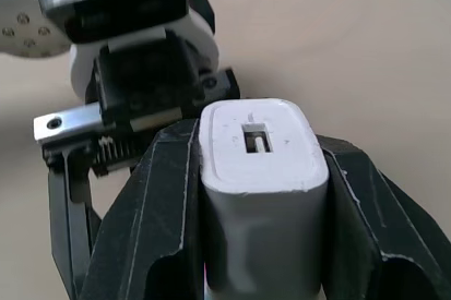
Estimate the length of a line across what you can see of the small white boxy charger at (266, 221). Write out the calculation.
Actual span ≈ 1.9 cm
Opposite edges: (208, 225), (322, 219)
Span in pixels = √((322 - 208)² + (225 - 219)²) = 114 px
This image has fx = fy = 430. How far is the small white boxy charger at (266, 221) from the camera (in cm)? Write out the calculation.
Depth = focal length · actual span / span in pixels = 430 · 1.9 / 114 = 7.2 cm
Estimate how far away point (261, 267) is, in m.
0.074
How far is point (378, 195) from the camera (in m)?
0.067
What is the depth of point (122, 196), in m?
0.067
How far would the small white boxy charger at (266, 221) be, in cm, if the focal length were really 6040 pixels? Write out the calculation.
Depth = focal length · actual span / span in pixels = 6040 · 1.9 / 114 = 100.7 cm
